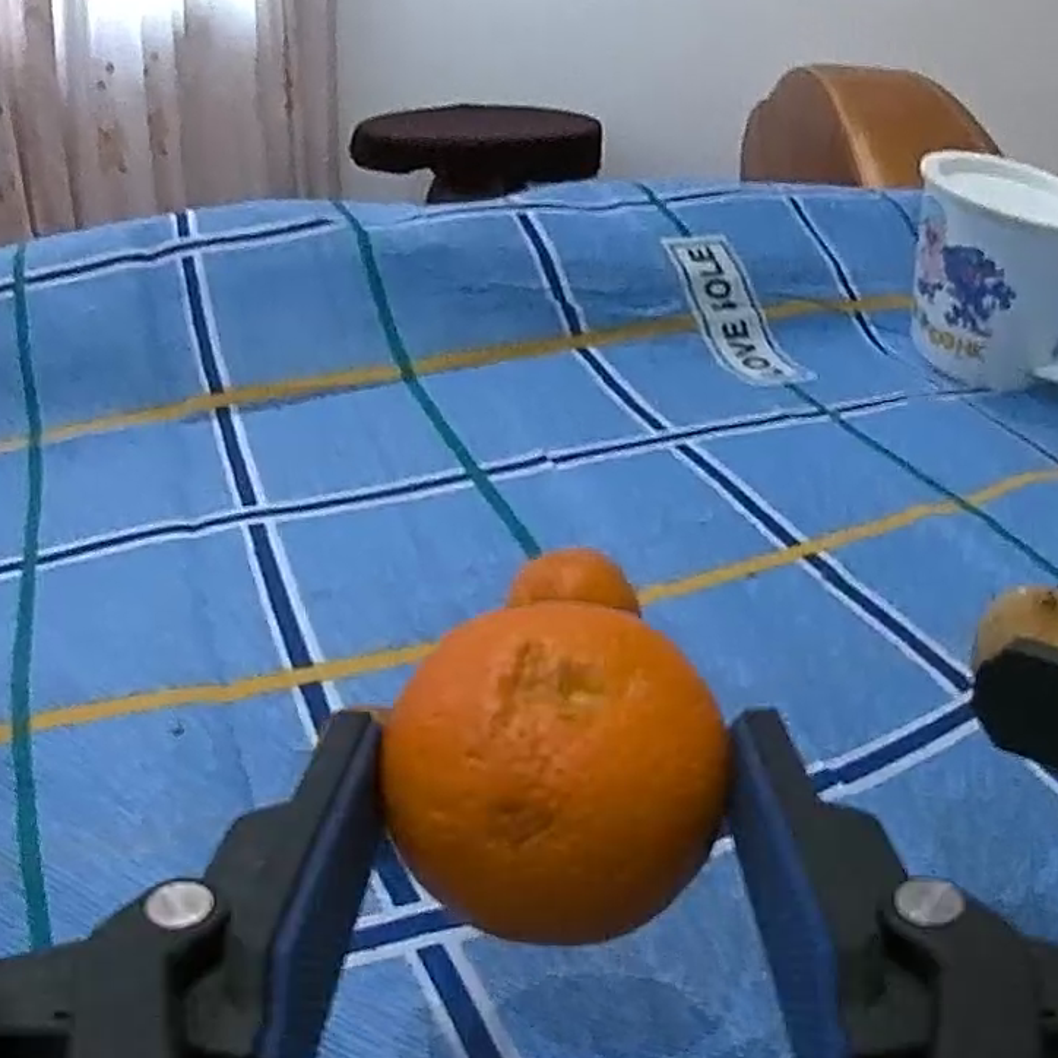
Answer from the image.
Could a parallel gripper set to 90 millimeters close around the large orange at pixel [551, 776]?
Yes.
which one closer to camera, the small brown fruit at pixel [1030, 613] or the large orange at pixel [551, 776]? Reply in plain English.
The large orange, I think.
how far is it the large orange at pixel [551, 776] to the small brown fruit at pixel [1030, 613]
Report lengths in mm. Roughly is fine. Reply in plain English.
I'd say 86 millimeters.
